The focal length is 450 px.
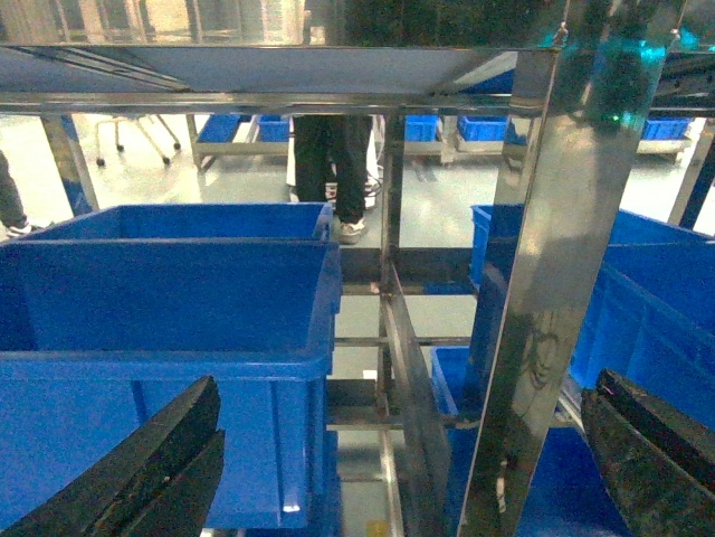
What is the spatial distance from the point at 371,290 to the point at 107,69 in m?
0.79

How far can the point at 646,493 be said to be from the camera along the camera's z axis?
83mm

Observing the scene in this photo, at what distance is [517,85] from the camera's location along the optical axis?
0.608 ft

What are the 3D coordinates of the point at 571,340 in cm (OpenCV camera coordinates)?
(9.5, 2.8, 21.1)

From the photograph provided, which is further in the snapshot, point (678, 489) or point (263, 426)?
point (263, 426)

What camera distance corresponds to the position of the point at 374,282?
1026mm

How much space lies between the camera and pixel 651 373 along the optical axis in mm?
433

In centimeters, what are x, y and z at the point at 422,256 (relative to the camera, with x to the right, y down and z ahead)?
(12.8, -5.4, 105.1)

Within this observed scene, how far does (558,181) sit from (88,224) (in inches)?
35.91

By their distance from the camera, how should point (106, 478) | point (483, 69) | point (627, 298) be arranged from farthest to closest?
point (627, 298) → point (483, 69) → point (106, 478)

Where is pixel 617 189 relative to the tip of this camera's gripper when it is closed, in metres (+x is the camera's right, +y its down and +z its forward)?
(0.087, -0.057, 0.072)

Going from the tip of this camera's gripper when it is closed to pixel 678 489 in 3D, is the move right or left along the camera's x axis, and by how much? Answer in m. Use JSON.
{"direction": "right", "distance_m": 0.044}

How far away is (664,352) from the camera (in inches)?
16.30

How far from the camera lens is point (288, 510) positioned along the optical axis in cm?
38.0

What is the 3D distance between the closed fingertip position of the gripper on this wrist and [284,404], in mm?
262

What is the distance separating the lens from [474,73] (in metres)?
0.25

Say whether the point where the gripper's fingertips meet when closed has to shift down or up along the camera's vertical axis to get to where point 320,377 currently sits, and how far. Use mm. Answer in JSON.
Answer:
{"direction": "down", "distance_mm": 46}

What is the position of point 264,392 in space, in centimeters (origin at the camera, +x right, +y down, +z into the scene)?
(-7.4, 8.1, 32.6)

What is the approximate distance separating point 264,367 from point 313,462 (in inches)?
4.74

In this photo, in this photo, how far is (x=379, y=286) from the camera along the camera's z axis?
1015mm

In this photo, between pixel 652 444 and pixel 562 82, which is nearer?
pixel 652 444

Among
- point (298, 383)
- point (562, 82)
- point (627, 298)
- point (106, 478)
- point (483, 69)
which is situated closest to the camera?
point (106, 478)

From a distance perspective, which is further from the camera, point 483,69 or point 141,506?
point 483,69

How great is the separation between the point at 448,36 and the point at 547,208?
7.6cm

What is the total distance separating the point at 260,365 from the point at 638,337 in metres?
0.37

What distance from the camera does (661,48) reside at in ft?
0.49

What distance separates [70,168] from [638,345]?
1.00 metres
